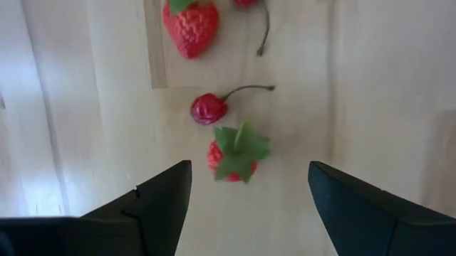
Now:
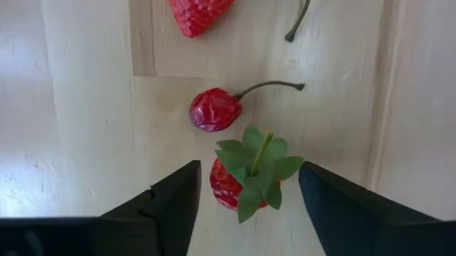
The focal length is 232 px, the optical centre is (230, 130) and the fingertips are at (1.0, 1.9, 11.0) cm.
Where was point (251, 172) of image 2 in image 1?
[234, 150]
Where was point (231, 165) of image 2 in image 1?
[221, 145]
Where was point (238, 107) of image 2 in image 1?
[224, 105]
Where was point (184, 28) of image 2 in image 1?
[183, 54]
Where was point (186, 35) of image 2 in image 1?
[185, 58]
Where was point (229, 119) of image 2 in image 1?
[217, 114]
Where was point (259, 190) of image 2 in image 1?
[241, 164]
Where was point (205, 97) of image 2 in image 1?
[200, 100]
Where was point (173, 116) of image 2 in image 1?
[181, 116]
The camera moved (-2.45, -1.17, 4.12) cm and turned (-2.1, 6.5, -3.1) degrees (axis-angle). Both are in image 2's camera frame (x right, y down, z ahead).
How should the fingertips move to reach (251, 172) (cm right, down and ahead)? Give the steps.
In image 1: (234, 150)
Lens distortion: small
Corrected for the turn = (234, 150) rotated by (2.1, -6.5, 3.1) degrees = (207, 141)
Disparity in x = 207 - 251 = -44 px
Pixels from centre = 207 - 230 = -23 px
Depth = (focal length × move right - pixels from centre × move ahead) / disparity = (232 × (-2.45) - (-23) × 4.12) / (-44) = (-568.4 - (-94.76)) / (-44) = -473.64 / (-44) = 10.8 cm
Right of the camera = (x - centre x) × depth / focal length = (251 - 230) × 10.8 / 232 = 1.0 cm
Down from the camera = (y - centre y) × depth / focal length = (172 - 130) × 10.8 / 232 = 2.0 cm
From the fingertips = (right, down, depth) - fingertips = (1.0, 2.0, 10.8) - (1.0, 1.9, 11.0) = (0.0, 0.1, -0.2) cm
Would the fingertips close on that exact spot? yes
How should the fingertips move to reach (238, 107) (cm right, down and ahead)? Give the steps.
In image 1: (224, 105)
Lens distortion: small
Corrected for the turn = (224, 105) rotated by (2.1, -6.5, 3.1) degrees = (199, 95)
Disparity in x = 199 - 238 = -39 px
Pixels from centre = 199 - 230 = -31 px
Depth = (focal length × move right - pixels from centre × move ahead) / disparity = (232 × (-2.45) - (-31) × 4.12) / (-39) = (-568.4 - (-127.72)) / (-39) = -440.68 / (-39) = 11.3 cm
Right of the camera = (x - centre x) × depth / focal length = (238 - 230) × 11.3 / 232 = 0.4 cm
Down from the camera = (y - centre y) × depth / focal length = (107 - 130) × 11.3 / 232 = -1.1 cm
From the fingertips = (right, down, depth) - fingertips = (0.4, -1.1, 11.3) - (1.0, 1.9, 11.0) = (-0.6, -3.0, 0.3) cm
Would the fingertips close on that exact spot? no
